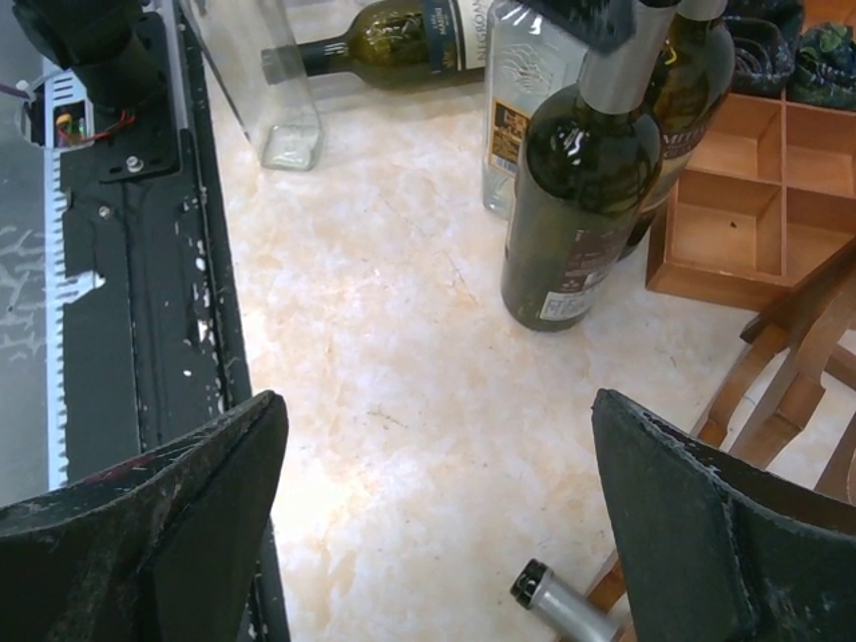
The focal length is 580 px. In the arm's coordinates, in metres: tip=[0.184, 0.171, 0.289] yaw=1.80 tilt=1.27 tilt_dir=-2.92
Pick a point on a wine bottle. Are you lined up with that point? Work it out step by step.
Wine bottle: at (590, 153)
Where the gripper would land, going straight down: (437, 509)
Gap right in the image ≈ 0.071 m
Gap up in the image ≈ 0.145 m
Image right, in the arm's axes = (cos(yaw), sin(yaw)) = (cos(1.80), sin(1.80)) = (-0.227, 0.974)
Image up, in the arm's axes = (-sin(yaw), cos(yaw)) = (-0.974, -0.227)
Move = gap right · image right + gap up · image up = 0.071 · (-0.227, 0.974) + 0.145 · (-0.974, -0.227) = (-0.157, 0.036) m
Goal = tip + move = (0.184, 0.171) + (-0.157, 0.036) = (0.027, 0.207) m
Distance to move = √((-0.157)² + 0.036²) = 0.161 m
Lined up (within 0.02 m)? 0.161 ≥ 0.02, so no
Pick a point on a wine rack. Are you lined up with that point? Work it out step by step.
Wine rack: at (740, 214)
Where the gripper would land, going straight down: (437, 509)
Gap right in the image ≈ 0.255 m
Gap up in the image ≈ 0.240 m
Image right, in the arm's axes = (cos(yaw), sin(yaw)) = (cos(1.80), sin(1.80)) = (-0.227, 0.974)
Image up, in the arm's axes = (-sin(yaw), cos(yaw)) = (-0.974, -0.227)
Move = gap right · image right + gap up · image up = 0.255 · (-0.227, 0.974) + 0.240 · (-0.974, -0.227) = (-0.292, 0.194) m
Goal = tip + move = (0.184, 0.171) + (-0.292, 0.194) = (-0.108, 0.365) m
Distance to move = √((-0.292)² + 0.194²) = 0.351 m
Lined up (within 0.02 m)? 0.351 ≥ 0.02, so no
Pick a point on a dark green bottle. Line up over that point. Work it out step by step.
Dark green bottle: at (409, 40)
Where the gripper would land, going straight down: (437, 509)
Gap right in the image ≈ -0.029 m
Gap up in the image ≈ 0.383 m
Image right, in the arm's axes = (cos(yaw), sin(yaw)) = (cos(1.80), sin(1.80)) = (-0.227, 0.974)
Image up, in the arm's axes = (-sin(yaw), cos(yaw)) = (-0.974, -0.227)
Move = gap right · image right + gap up · image up = -0.029 · (-0.227, 0.974) + 0.383 · (-0.974, -0.227) = (-0.366, -0.115) m
Goal = tip + move = (0.184, 0.171) + (-0.366, -0.115) = (-0.182, 0.056) m
Distance to move = √((-0.366)² + (-0.115)²) = 0.384 m
Lined up before the move (within 0.02 m)? 0.384 ≥ 0.02, so no
